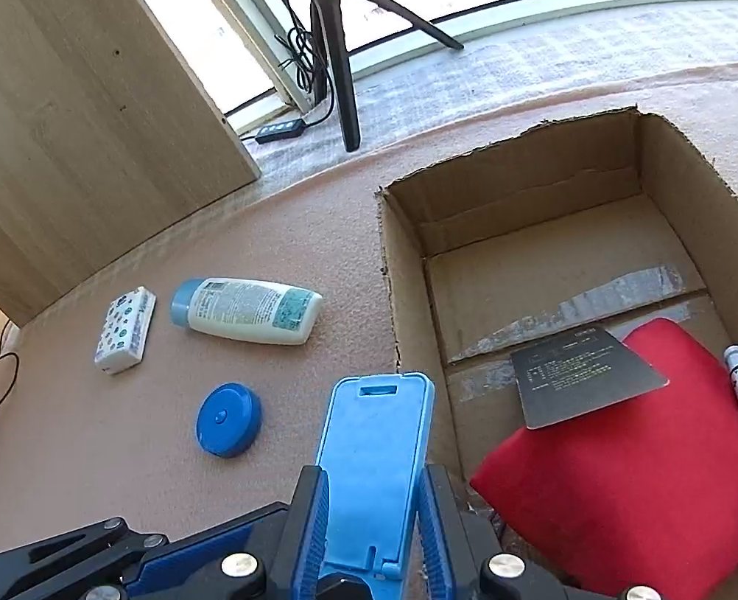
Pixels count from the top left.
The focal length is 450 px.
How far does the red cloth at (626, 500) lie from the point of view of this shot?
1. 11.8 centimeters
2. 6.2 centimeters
1

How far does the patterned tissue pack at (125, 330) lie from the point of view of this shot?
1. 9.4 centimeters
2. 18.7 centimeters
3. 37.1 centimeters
3

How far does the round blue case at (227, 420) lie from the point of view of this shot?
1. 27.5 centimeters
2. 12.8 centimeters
1

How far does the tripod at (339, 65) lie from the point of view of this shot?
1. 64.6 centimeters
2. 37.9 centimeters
2

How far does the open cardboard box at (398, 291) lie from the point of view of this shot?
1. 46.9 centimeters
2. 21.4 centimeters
2

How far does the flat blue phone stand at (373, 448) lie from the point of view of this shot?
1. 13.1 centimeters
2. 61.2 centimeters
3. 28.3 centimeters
1

